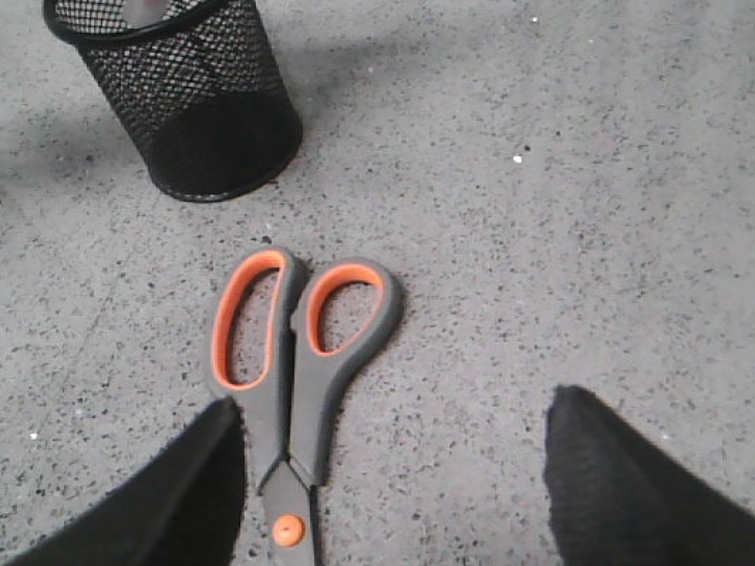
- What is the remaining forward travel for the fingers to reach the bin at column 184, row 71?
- Around 20.3cm to go.
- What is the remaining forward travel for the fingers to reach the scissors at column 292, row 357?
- Around 14.2cm to go.
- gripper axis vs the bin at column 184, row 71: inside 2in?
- no
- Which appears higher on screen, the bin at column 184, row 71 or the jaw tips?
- In the picture, the bin at column 184, row 71 appears higher than the jaw tips.
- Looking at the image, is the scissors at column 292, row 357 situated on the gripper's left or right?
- Left.
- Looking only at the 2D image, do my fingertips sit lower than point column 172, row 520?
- No.
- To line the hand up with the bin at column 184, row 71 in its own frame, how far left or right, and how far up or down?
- Move 8.8cm left and 4.0cm up.
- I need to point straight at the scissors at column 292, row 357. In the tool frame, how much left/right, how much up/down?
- Move 4.1cm left and 6.1cm down.
